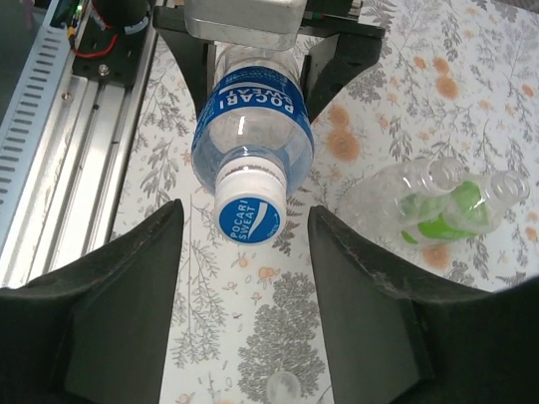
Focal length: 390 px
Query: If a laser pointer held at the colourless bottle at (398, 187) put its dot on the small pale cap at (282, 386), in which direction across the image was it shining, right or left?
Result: left
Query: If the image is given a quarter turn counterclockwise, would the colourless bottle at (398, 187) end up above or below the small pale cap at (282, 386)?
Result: above
